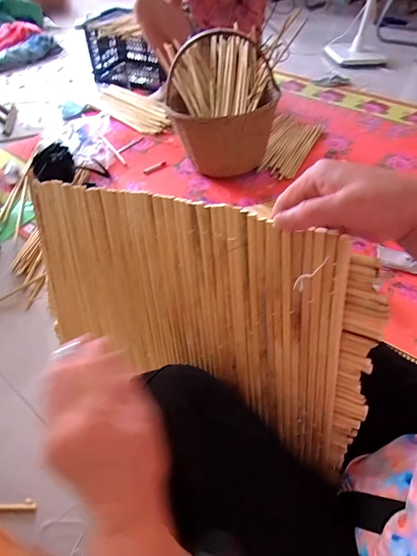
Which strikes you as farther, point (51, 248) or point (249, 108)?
point (249, 108)

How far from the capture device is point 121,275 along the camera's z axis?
1.527ft

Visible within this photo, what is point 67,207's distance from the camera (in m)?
0.482

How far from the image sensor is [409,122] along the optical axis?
150.2 cm

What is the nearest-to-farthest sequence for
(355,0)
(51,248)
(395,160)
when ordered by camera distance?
(51,248)
(395,160)
(355,0)

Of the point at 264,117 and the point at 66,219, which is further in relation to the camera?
the point at 264,117

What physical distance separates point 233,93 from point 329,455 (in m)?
1.215

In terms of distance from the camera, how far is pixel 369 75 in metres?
1.700

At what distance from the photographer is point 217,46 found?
48.00 inches

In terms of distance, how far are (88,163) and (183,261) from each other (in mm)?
1042

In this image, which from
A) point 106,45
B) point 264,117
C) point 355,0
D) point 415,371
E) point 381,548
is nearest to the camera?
point 381,548

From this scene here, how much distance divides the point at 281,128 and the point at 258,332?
1.320 m

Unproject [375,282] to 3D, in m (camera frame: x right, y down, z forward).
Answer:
(0.132, 0.003, 0.268)

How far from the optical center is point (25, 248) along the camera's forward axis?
993 mm

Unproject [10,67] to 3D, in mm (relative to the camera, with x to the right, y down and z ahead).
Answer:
(-1074, -1144, 1846)

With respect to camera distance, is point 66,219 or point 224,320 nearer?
point 224,320

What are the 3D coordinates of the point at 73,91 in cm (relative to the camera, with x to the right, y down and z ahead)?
(-68.9, -94.9, 173.3)

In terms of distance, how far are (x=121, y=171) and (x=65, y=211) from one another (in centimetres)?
85.5

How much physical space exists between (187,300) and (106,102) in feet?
5.039

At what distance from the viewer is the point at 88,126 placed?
1.368m

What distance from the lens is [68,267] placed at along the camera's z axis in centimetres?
53.9

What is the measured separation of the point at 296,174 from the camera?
122.3cm

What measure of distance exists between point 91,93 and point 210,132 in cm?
97.5
